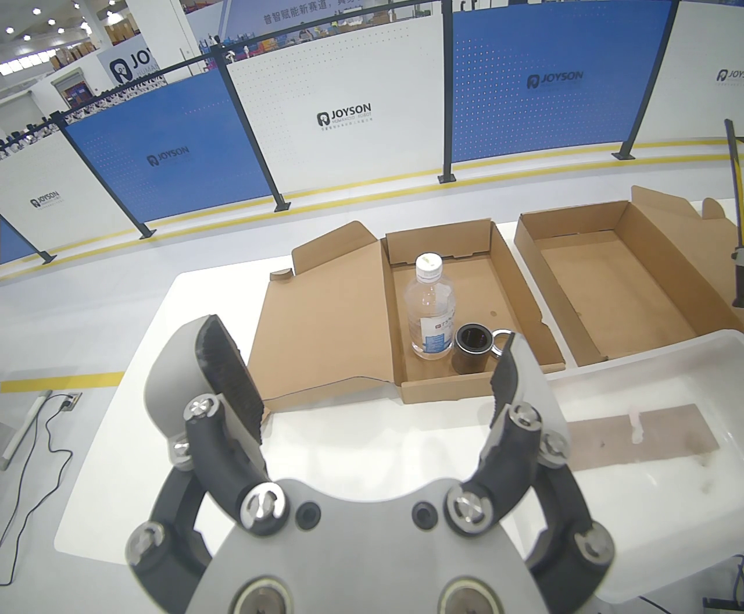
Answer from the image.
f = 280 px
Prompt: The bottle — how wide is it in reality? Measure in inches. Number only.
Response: 2.4

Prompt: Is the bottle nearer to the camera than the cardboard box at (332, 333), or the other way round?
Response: bottle

